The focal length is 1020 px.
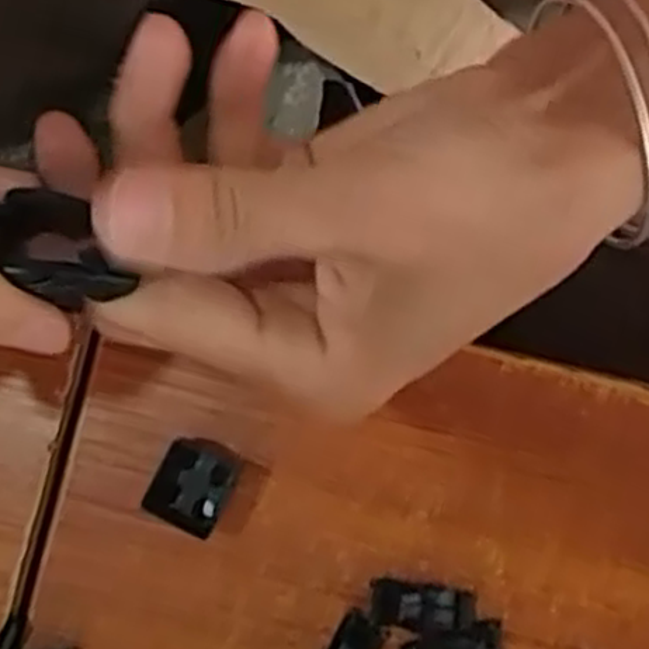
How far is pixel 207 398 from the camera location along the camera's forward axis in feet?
0.93

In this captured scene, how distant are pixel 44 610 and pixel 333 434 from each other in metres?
0.09

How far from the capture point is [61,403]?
11.18 inches

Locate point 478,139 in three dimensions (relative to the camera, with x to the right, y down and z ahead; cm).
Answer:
(2.9, -3.5, 19.0)

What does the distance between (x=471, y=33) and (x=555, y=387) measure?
0.11 meters

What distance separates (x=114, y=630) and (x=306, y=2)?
0.587 ft

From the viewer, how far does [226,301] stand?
0.20 m

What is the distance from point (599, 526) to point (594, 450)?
0.066 feet

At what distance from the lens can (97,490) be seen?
0.929 feet

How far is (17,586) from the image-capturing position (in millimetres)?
281

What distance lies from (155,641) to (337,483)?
6.3cm

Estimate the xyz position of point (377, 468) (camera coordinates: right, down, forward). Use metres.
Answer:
(0.014, 0.039, 0.283)

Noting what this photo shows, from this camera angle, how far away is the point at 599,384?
11.15 inches

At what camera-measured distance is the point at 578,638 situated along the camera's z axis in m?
0.28

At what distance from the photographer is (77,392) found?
0.28m

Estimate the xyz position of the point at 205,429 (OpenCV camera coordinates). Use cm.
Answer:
(-3.2, 2.8, 28.3)

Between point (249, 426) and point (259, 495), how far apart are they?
18 mm

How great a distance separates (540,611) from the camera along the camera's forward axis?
0.28m
